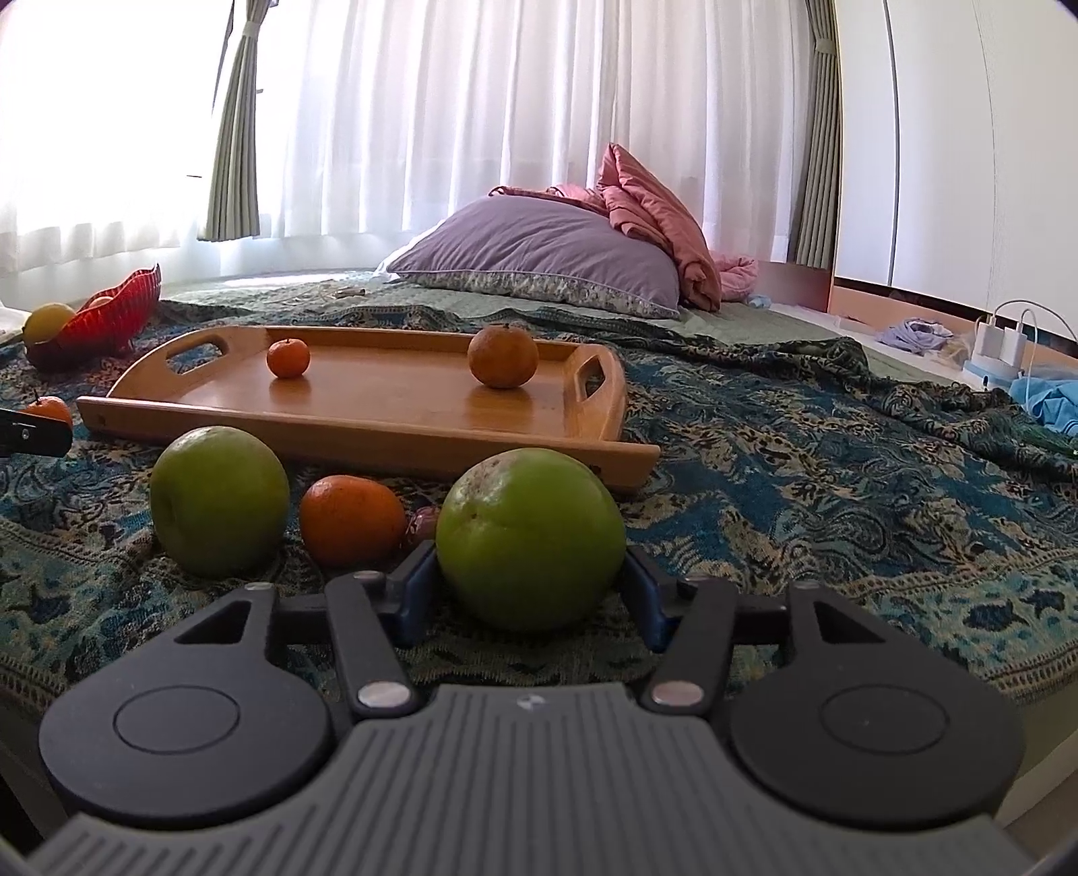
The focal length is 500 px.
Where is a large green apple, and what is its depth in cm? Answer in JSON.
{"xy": [531, 538], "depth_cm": 11.5}
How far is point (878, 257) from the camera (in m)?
1.194
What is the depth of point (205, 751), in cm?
3.9
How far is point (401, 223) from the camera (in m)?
1.679
